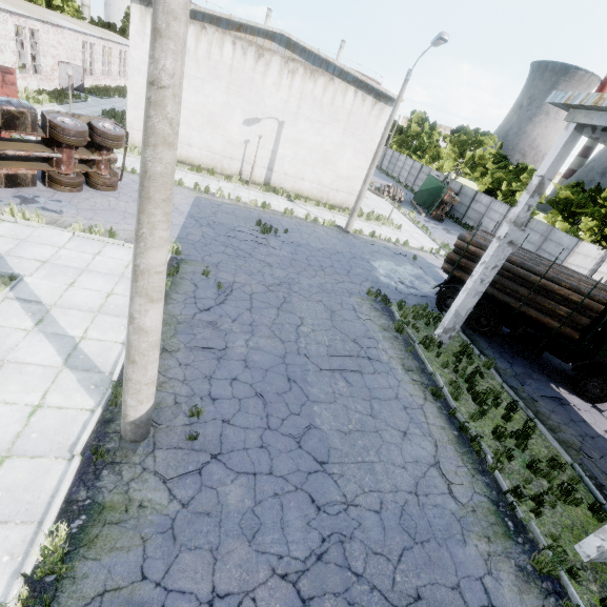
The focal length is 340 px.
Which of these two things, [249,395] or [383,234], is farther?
[383,234]

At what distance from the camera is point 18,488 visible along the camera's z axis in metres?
5.05

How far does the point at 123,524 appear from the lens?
5.08 metres

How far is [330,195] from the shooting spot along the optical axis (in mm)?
25771

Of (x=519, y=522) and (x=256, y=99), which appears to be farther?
(x=256, y=99)

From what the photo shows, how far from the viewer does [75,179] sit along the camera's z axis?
45.9 feet

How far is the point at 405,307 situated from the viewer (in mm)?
14797

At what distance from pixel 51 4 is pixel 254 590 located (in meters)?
81.4

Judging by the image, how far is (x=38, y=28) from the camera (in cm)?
2712

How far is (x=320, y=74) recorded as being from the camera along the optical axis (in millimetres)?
21493

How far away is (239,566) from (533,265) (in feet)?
44.7

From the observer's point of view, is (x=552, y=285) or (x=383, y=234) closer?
(x=552, y=285)

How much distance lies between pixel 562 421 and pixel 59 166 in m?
20.9

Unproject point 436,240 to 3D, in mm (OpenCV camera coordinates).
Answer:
(10888, -5203, 27695)

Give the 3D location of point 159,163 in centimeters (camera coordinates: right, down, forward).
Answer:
(-160, -156, 376)

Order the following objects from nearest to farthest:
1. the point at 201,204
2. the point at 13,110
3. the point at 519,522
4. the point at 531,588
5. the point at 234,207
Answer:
the point at 531,588 < the point at 519,522 < the point at 13,110 < the point at 201,204 < the point at 234,207

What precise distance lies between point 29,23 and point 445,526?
40.1m

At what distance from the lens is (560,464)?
355 inches

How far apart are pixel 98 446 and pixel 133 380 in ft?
4.52

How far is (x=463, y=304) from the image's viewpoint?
11.8 metres

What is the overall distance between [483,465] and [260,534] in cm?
592

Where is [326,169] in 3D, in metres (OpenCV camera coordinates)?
(1.69, -9.79, 24.72)

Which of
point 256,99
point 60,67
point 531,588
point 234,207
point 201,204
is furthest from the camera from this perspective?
point 60,67
